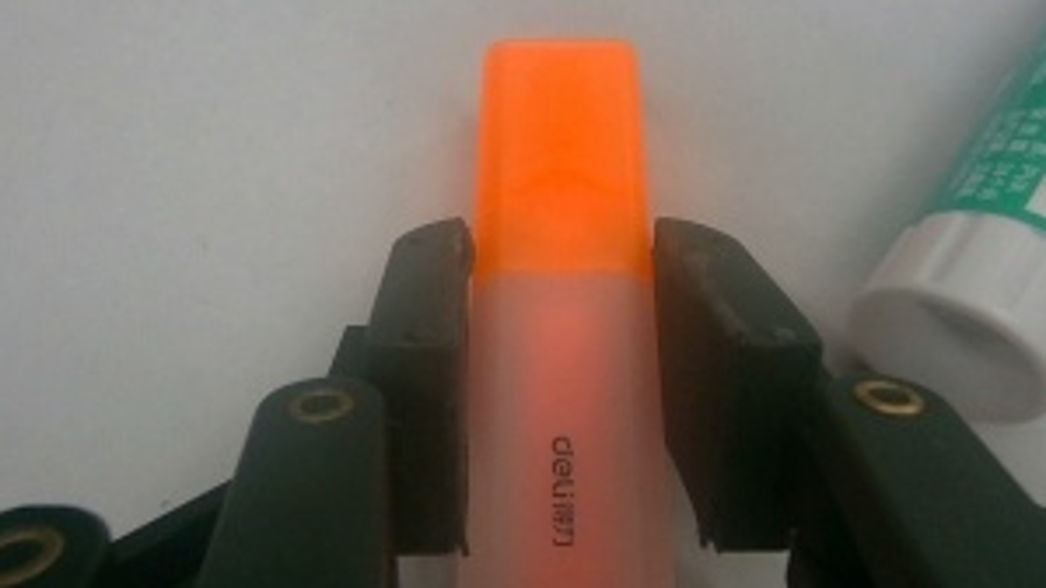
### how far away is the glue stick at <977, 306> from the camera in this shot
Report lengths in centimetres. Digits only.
8.6

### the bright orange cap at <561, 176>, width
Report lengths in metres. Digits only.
0.021

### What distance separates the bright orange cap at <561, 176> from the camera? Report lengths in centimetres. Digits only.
9.6

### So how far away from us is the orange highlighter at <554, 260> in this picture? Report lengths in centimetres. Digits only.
9.2

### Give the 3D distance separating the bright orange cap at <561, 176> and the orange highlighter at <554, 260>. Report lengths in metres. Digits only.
0.012

